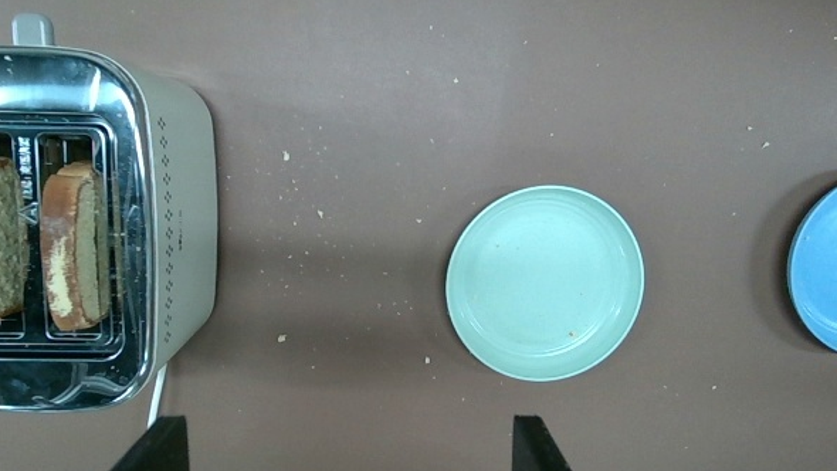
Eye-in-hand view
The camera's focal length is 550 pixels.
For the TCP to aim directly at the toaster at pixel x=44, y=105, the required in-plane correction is 21 centimeters to the left and 12 centimeters up.
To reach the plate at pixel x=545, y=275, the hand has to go right.
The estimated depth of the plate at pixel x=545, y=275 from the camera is 56 centimeters.
